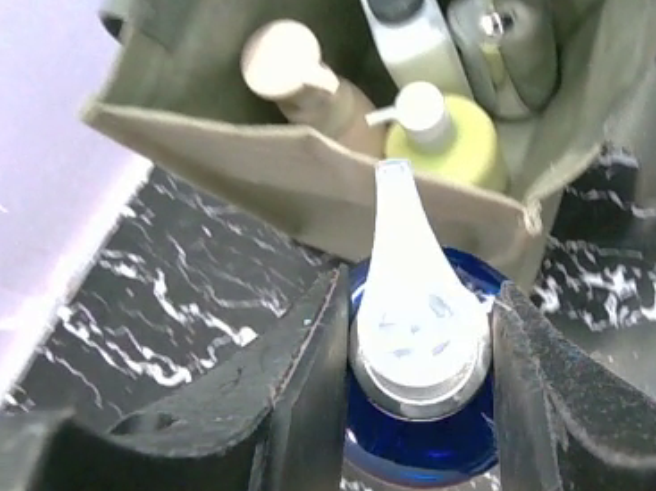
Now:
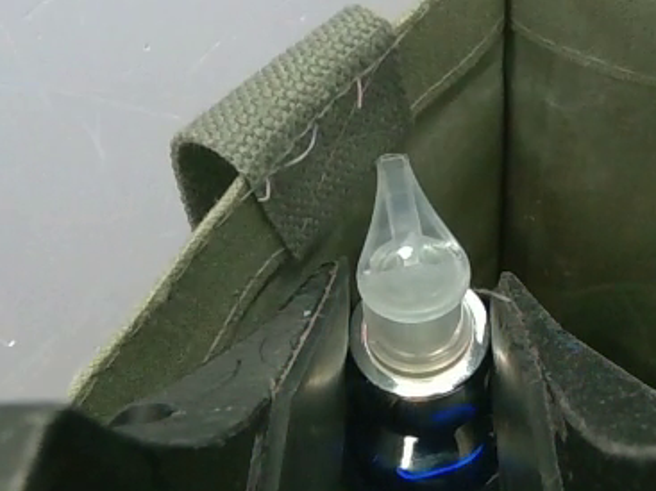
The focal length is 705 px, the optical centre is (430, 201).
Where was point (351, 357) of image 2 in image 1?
moved
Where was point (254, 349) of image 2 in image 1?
on the gripper
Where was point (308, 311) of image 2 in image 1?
on the gripper
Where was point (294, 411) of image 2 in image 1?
on the gripper
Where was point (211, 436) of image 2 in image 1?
on the gripper
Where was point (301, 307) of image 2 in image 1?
on the gripper
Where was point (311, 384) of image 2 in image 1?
on the gripper
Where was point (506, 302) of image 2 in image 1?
on the gripper
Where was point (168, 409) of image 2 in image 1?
on the gripper
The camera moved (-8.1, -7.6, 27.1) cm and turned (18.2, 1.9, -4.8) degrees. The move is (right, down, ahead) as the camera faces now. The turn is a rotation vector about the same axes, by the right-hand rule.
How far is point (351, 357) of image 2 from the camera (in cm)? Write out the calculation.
In image 1: it moved, so can't triangulate
Depth by eye ≈ 13.0 cm
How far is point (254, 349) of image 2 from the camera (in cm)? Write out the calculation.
In image 1: it moves with the camera, so can't triangulate
Depth by eye ≈ 10.0 cm
